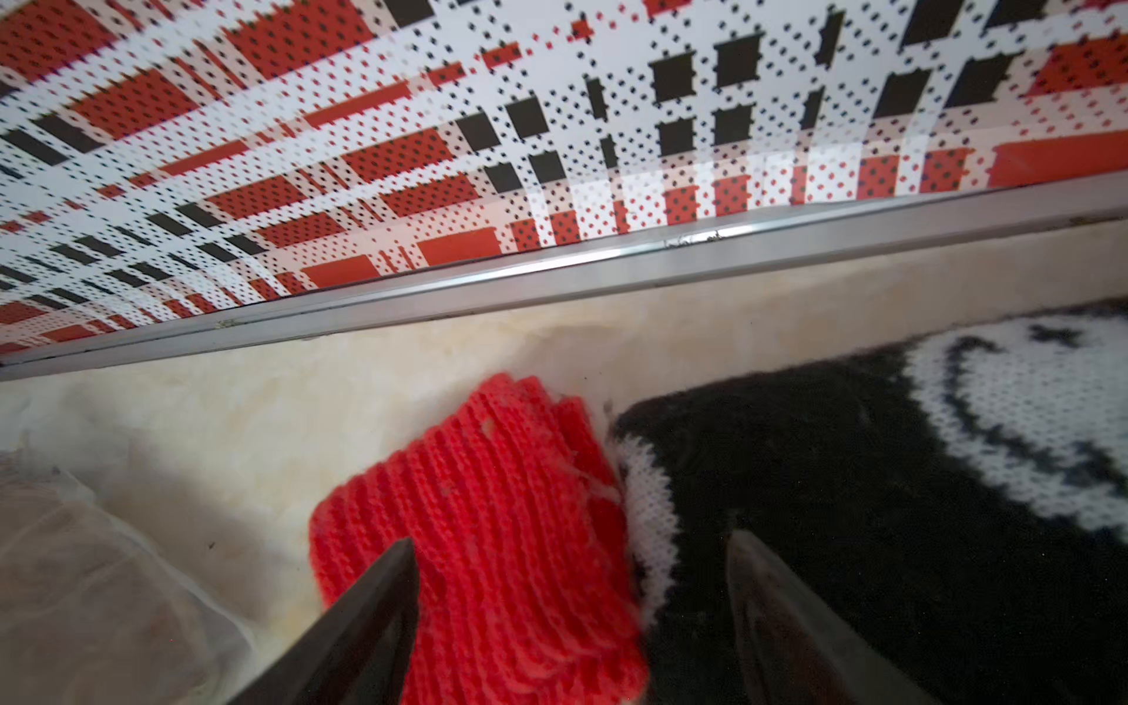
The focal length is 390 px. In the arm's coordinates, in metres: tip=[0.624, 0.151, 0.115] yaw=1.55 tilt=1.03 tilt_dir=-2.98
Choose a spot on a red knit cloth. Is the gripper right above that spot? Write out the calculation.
Red knit cloth: at (503, 497)
Going straight down, the gripper lands at: (602, 580)
Offset right in the image ≈ -0.038 m
Offset up in the image ≈ 0.025 m
Image right, in the arm's axes = (cos(yaw), sin(yaw)) = (cos(1.55), sin(1.55)) = (0.021, 1.000)
Image up, in the arm's axes = (-sin(yaw), cos(yaw)) = (-1.000, 0.021)
Move = offset right × image right + offset up × image up = -0.038 × (0.021, 1.000) + 0.025 × (-1.000, 0.021) = (-0.026, -0.037) m
Goal = tip + move = (0.624, 0.151) + (-0.026, -0.037) = (0.598, 0.114) m
Distance to move = √((-0.026)² + (-0.037)²) = 0.045 m
Lined up (within 0.02 m)? 0.045 ≥ 0.02, so no
